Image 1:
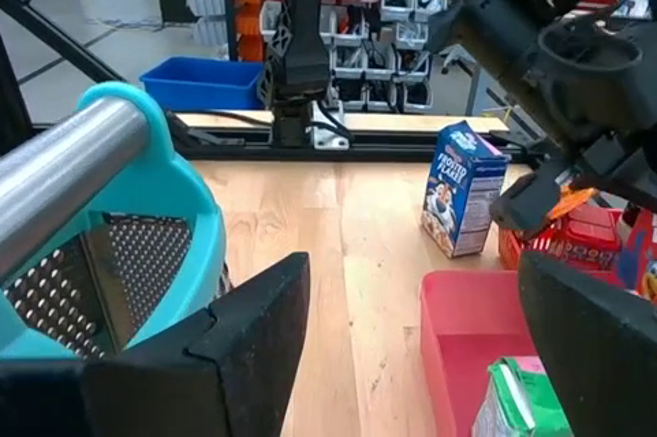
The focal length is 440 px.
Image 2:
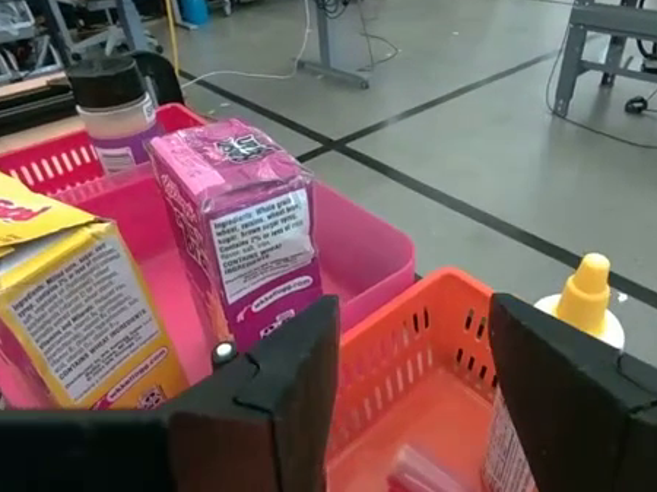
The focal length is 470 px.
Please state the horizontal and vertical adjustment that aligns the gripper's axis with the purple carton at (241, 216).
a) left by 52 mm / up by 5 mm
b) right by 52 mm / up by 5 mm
a

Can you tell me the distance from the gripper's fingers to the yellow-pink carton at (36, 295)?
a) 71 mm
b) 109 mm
b

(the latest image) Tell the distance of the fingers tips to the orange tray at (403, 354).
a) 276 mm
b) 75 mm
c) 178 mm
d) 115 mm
d

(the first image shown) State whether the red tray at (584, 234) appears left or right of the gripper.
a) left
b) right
b

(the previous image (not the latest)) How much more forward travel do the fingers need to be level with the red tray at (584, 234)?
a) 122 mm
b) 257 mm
b

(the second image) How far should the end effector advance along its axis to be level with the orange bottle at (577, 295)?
18 mm

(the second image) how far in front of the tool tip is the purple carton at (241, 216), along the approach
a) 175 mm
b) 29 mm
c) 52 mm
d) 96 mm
c

